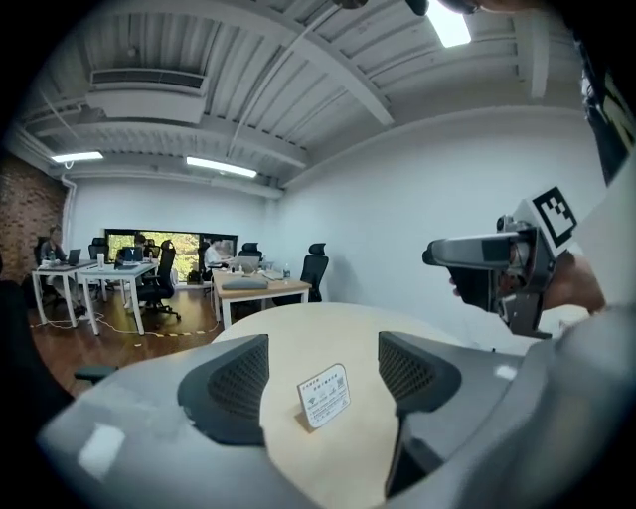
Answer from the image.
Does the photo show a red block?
no
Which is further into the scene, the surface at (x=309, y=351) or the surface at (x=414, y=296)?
the surface at (x=414, y=296)
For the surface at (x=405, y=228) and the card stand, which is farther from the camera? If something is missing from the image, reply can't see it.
the surface at (x=405, y=228)
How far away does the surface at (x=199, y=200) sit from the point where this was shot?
269.7 centimetres
